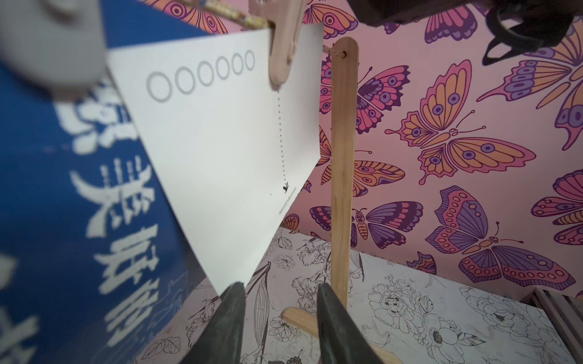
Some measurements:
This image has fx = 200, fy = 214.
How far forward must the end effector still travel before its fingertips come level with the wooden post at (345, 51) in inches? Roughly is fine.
7
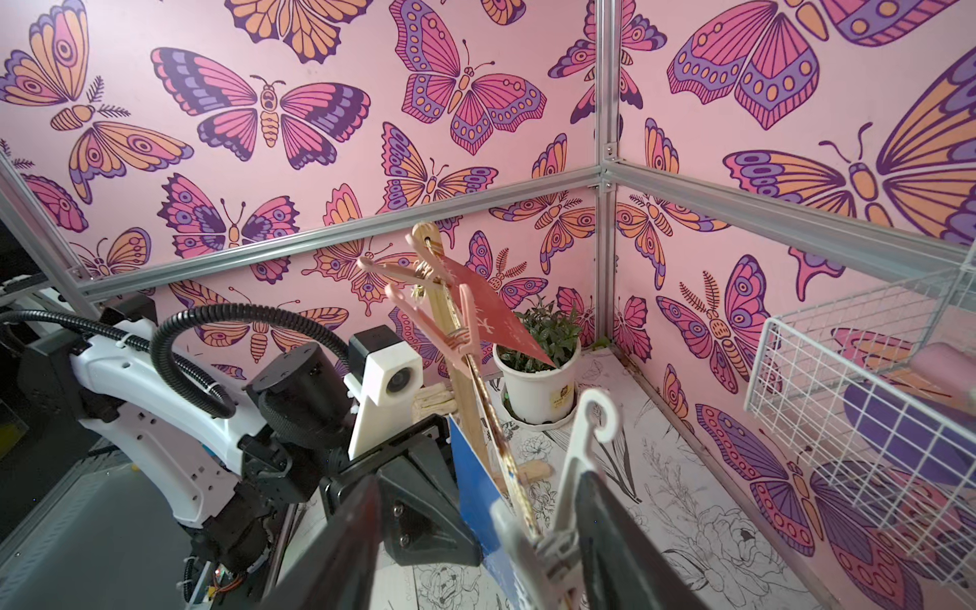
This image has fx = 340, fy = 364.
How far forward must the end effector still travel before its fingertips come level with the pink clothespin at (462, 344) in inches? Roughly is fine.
5
